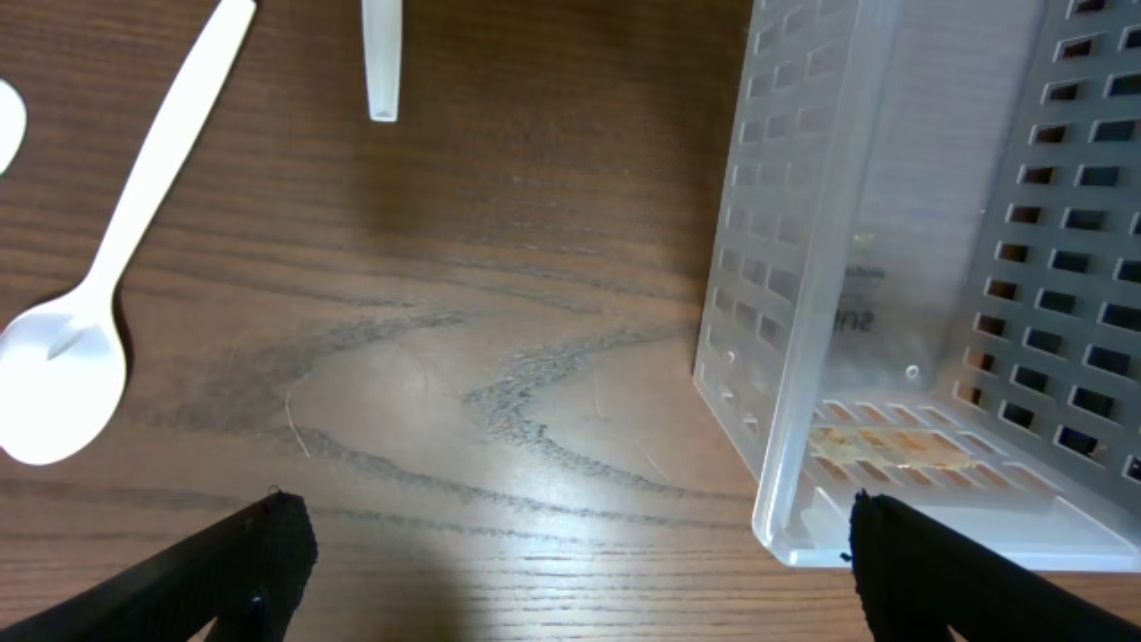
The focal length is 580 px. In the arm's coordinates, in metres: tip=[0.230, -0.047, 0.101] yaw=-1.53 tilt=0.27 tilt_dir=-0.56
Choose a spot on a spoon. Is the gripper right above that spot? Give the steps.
Spoon: at (61, 345)
Going straight down, the gripper lands at: (523, 343)
Gap right in the picture ~ -0.144 m
Gap up in the picture ~ 0.006 m
Picture right, in the arm's axes = (cos(yaw), sin(yaw)) = (cos(-1.53), sin(-1.53)) = (0.041, -0.999)
Picture up, in the arm's axes = (-sin(yaw), cos(yaw)) = (0.999, 0.041)
Move = gap right * picture right + gap up * picture up = -0.144 * (0.041, -0.999) + 0.006 * (0.999, 0.041) = (0.000, 0.144) m
Target = tip + move = (0.230, -0.047) + (0.000, 0.144) = (0.230, 0.097) m
Distance to move = sqrt(0.000**2 + 0.144**2) = 0.144 m
Lined up (within 0.02 m)? 0.144 >= 0.02, so no
